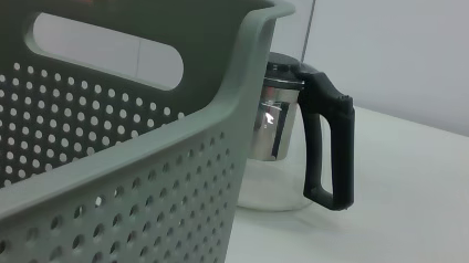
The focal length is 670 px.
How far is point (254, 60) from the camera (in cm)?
27.5
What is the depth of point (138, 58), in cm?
64.3
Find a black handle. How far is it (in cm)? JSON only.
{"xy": [320, 100], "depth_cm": 52.0}
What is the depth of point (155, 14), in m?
0.376
